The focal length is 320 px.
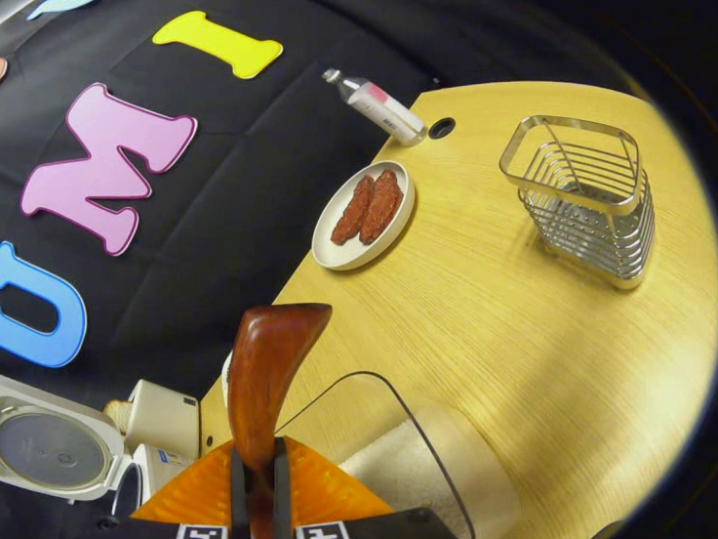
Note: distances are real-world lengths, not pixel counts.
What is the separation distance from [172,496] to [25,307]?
799 mm

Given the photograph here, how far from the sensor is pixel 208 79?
49.7cm

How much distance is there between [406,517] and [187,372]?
78.2cm

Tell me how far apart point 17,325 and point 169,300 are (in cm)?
45.0

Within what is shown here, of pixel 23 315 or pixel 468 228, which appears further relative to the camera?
pixel 23 315

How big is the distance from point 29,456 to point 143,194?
24.51 inches

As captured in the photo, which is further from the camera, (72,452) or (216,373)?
(216,373)

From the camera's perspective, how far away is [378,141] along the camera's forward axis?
0.709m

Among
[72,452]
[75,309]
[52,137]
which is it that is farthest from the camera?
[75,309]

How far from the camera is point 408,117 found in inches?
17.67

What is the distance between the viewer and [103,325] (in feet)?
1.752

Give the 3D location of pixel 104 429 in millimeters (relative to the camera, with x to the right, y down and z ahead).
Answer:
(-330, 250, 266)

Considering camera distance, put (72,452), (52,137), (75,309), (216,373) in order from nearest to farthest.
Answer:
(72,452)
(52,137)
(75,309)
(216,373)

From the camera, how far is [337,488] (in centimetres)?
8.5

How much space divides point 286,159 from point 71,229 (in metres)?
0.505

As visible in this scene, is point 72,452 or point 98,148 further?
point 98,148

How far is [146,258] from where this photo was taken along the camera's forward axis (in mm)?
552

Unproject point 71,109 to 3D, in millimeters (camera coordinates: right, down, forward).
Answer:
(-547, -433, 368)

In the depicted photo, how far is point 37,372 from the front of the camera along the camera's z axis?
44.0 centimetres

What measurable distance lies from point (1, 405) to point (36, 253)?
444mm

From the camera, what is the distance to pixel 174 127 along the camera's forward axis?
19.62 inches

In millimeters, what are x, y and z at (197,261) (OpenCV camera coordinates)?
(-342, -26, 606)

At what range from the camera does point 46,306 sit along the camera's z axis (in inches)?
17.61
